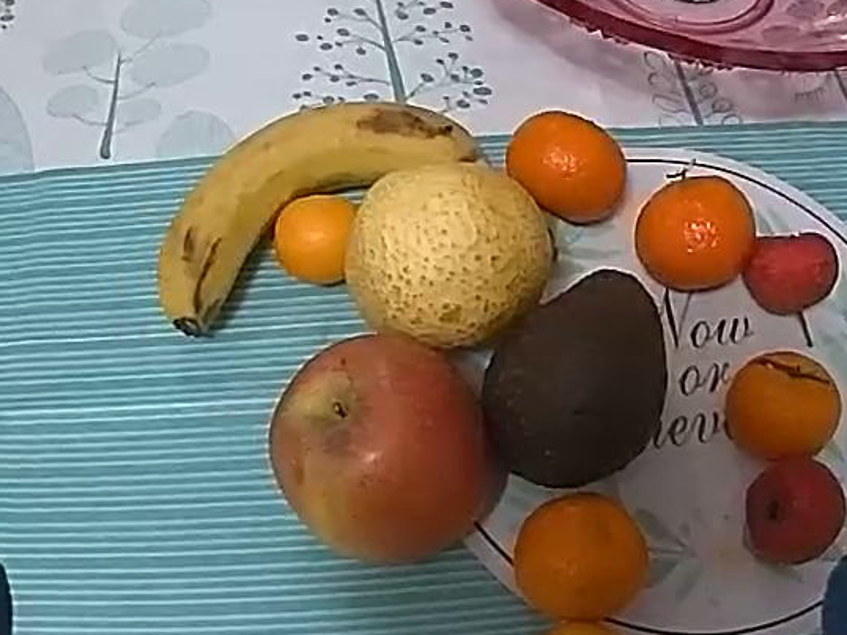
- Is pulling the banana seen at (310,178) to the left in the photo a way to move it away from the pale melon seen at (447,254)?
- yes
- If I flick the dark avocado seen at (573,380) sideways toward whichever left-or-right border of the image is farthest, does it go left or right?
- left
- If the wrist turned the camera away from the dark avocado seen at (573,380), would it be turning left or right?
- left
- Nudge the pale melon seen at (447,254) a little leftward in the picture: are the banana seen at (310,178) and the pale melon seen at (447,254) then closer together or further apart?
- closer together
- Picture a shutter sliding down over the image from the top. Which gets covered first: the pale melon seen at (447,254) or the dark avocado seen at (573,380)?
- the pale melon
